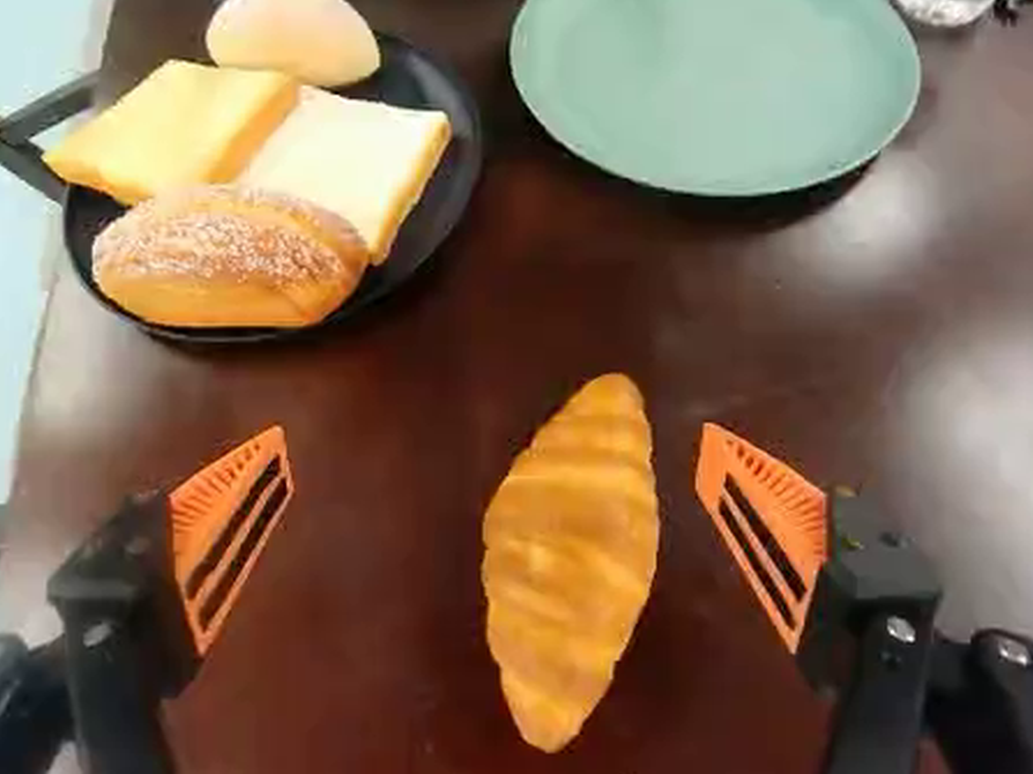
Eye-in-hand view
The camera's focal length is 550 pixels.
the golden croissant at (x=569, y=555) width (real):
6.7 cm.
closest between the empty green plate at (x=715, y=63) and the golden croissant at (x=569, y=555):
The golden croissant.
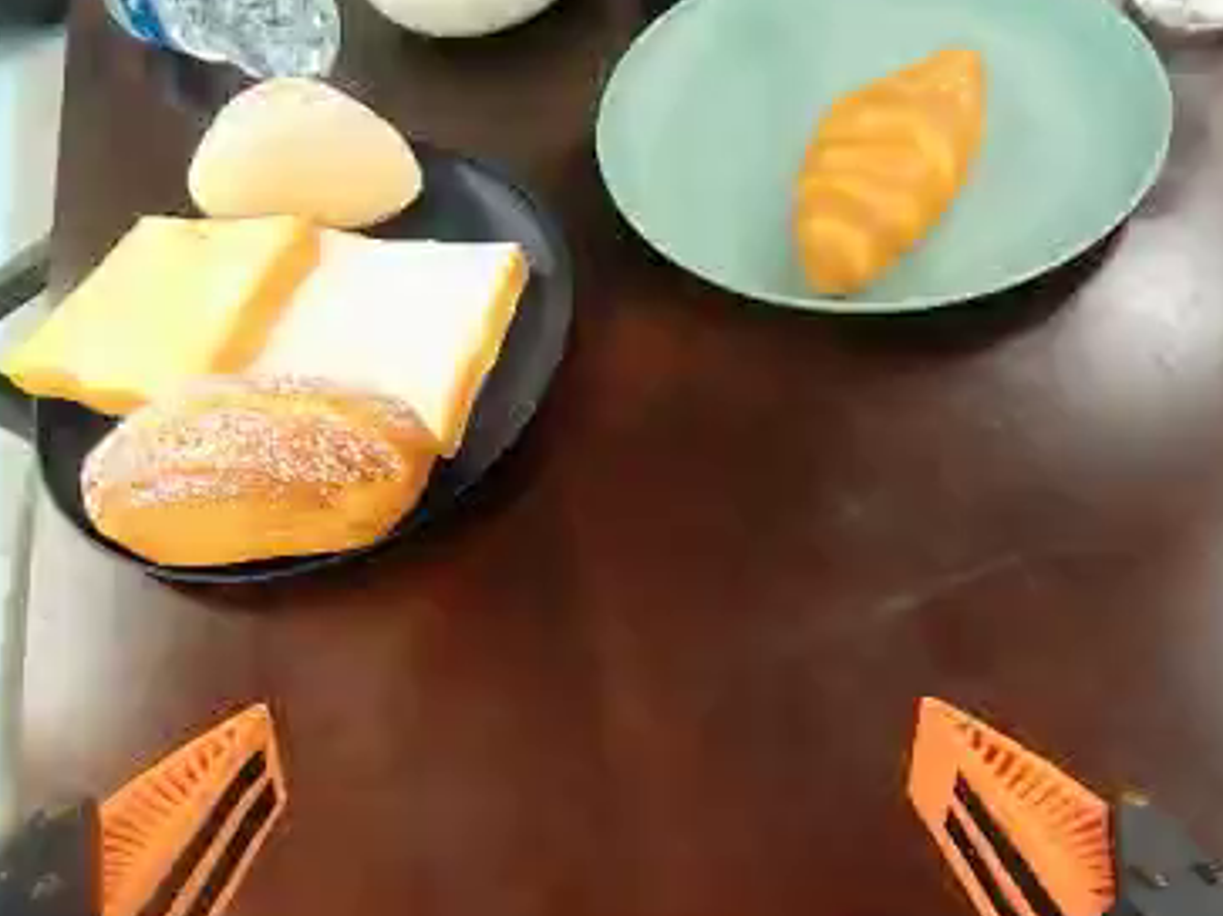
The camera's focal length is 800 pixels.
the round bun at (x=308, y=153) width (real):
6.7 cm.
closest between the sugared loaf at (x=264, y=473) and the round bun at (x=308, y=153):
The sugared loaf.
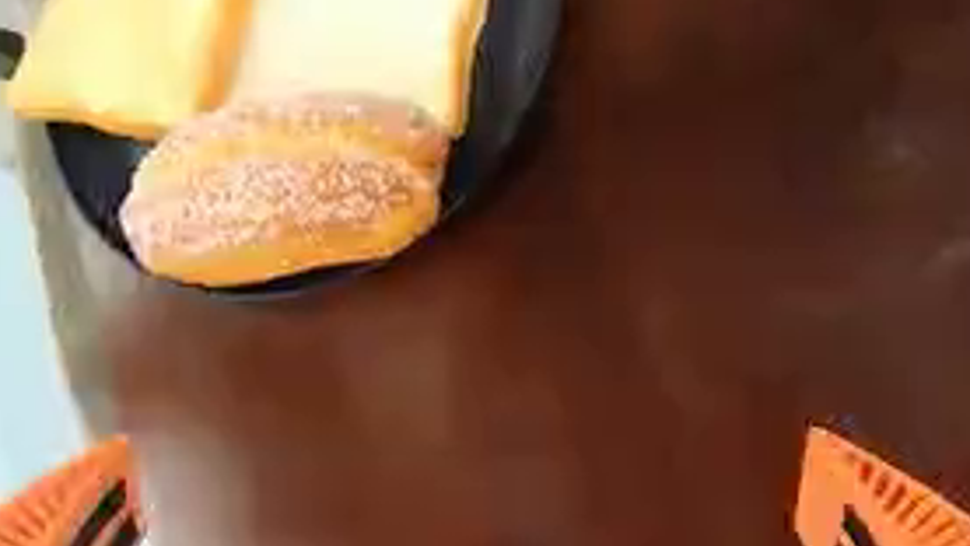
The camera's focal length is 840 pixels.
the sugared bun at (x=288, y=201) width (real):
6.1 cm.
